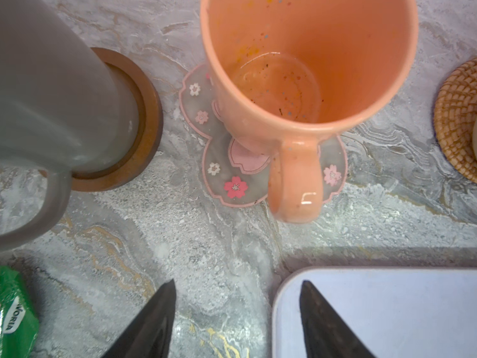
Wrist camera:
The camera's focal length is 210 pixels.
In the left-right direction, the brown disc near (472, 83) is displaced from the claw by 19.8 centimeters right.
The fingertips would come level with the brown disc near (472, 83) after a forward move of 13.0 centimeters.
